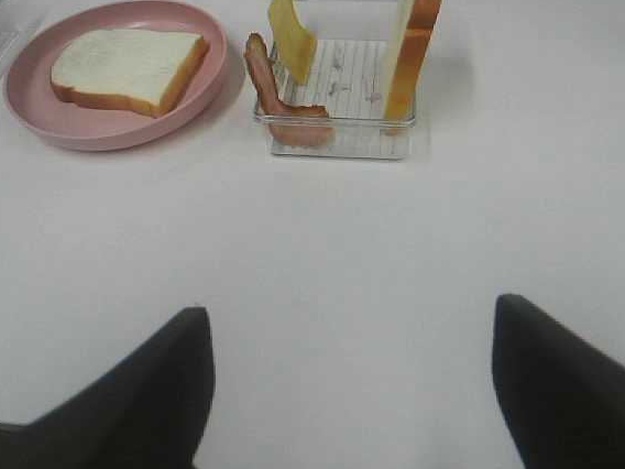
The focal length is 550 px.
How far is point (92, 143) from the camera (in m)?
0.47
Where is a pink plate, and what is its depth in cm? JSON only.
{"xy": [66, 124], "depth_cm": 50.3}
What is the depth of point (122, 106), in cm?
50.8
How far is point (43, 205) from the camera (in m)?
0.45
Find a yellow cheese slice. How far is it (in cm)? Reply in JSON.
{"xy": [296, 44], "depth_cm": 54.1}
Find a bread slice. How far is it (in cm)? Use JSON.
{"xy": [135, 69], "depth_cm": 51.8}
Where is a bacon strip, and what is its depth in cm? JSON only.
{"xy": [292, 135], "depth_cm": 46.3}
